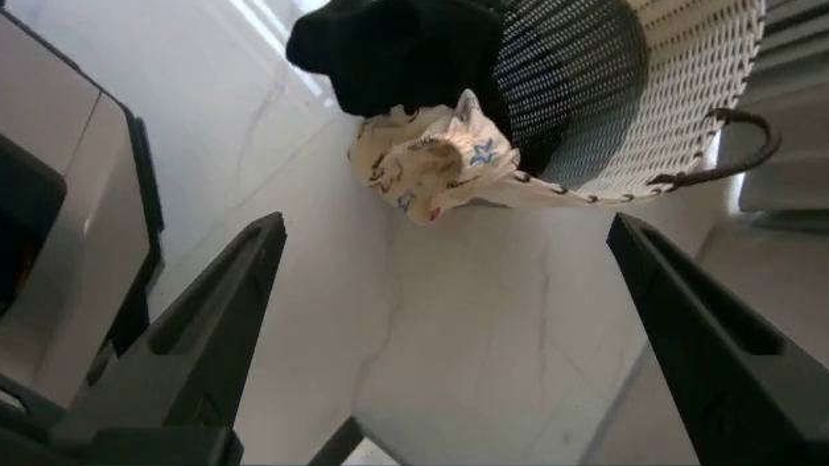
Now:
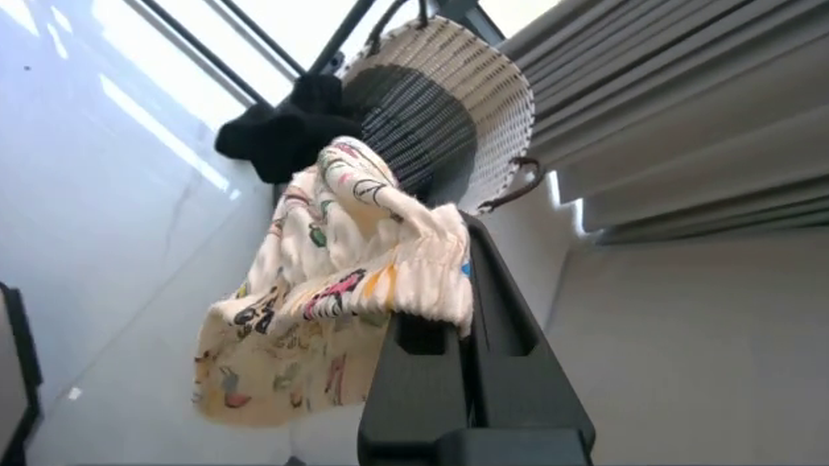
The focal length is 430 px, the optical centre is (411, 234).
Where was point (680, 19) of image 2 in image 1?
out of view
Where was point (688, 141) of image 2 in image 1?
out of view
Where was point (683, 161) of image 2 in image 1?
out of view
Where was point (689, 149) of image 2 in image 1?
out of view
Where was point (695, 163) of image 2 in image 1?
out of view
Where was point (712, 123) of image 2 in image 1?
out of view
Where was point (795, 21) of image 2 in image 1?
out of view
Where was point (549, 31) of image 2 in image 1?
out of view
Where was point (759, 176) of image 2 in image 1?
out of view
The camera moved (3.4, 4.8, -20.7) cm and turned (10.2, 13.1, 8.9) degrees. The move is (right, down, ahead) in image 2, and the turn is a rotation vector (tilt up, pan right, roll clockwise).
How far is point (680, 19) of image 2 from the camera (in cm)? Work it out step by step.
Match in image 1: out of view, so can't triangulate
Depth: about 126.3 cm
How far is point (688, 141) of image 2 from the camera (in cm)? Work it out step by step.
Match in image 1: out of view, so can't triangulate
Depth: about 143.5 cm
